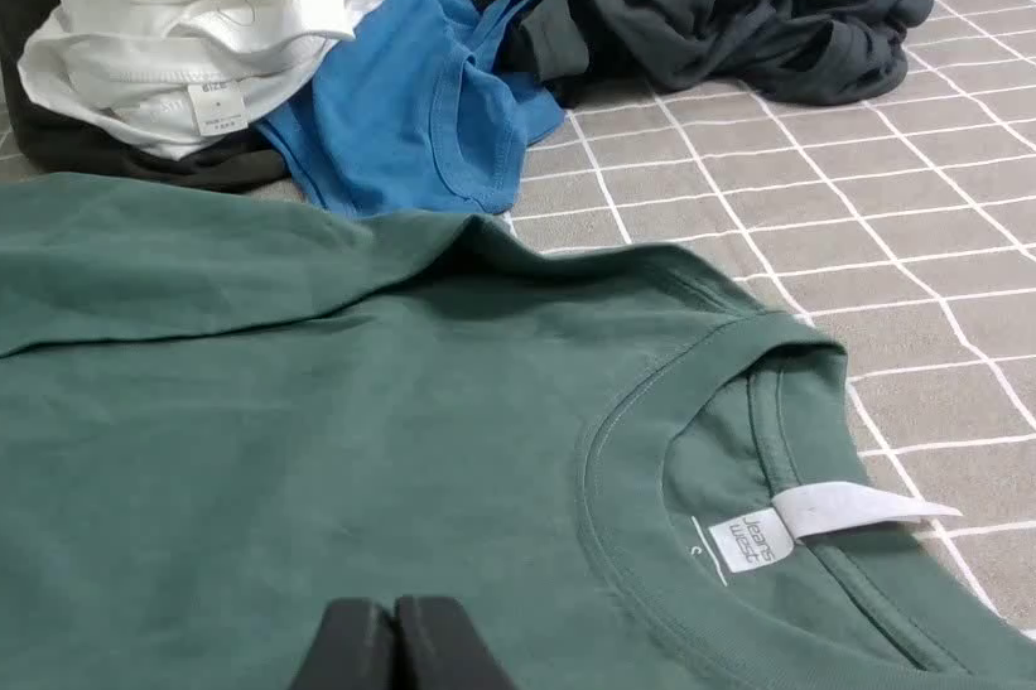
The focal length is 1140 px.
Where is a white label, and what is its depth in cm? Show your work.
Location: (750, 539)
Opposite edges: (720, 552), (787, 529)
Size in pixels = √((787 − 720)² + (552 − 529)²) = 71 px
True size ≈ 2.2 cm
Depth = focal length × true size / size in pixels = 1140 × 2.2 / 71 = 35.3 cm
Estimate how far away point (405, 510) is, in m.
0.366
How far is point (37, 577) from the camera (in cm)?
36.2
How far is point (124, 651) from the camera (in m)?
0.330
